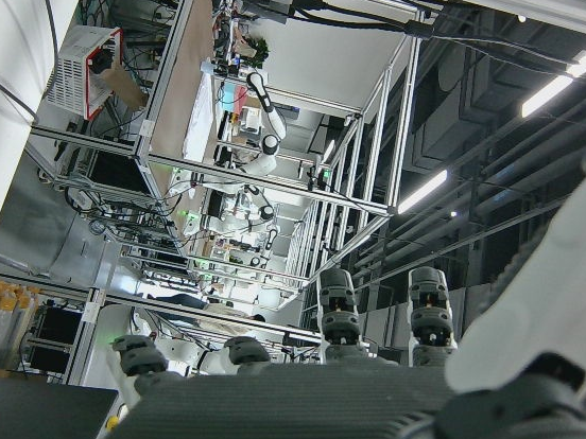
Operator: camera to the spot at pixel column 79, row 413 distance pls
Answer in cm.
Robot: about 55.4 cm
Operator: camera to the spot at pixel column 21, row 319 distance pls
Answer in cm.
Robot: about 226.5 cm
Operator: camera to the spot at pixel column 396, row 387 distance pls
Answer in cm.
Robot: about 19.5 cm
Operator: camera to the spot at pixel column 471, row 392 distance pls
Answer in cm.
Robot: about 16.1 cm
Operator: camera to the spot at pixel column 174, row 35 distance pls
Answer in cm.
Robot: about 225.0 cm
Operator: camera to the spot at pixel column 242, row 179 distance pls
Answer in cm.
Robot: about 222.8 cm
